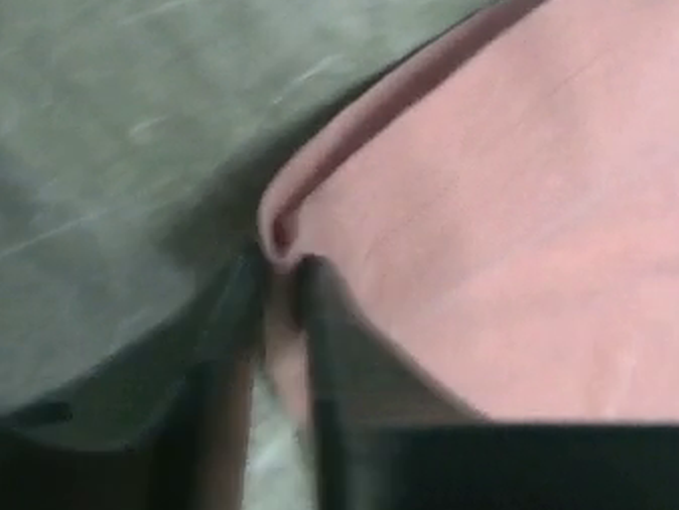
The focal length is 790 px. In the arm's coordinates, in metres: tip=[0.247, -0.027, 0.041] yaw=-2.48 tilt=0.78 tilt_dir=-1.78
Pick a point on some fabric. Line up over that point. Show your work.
Fabric: pixel (629, 200)
Spot straight below the gripper: (200, 210)
Error right in the picture ≈ 0.156 m
Error up in the picture ≈ -0.037 m
Picture right, in the arm's axes = (cos(yaw), sin(yaw)) = (cos(-2.48), sin(-2.48)) = (-0.789, -0.614)
Picture up, in the arm's axes = (-sin(yaw), cos(yaw)) = (0.614, -0.789)
Move = error right × picture right + error up × picture up = 0.156 × (-0.789, -0.614) + (-0.037) × (0.614, -0.789) = (-0.146, -0.067) m
New position = tip + move = (0.247, -0.027) + (-0.146, -0.067) = (0.101, -0.094) m
Distance to move = √((-0.146)² + (-0.067)²) = 0.161 m
Lined up before moving (within 0.02 m)? 0.161 ≥ 0.02, so no
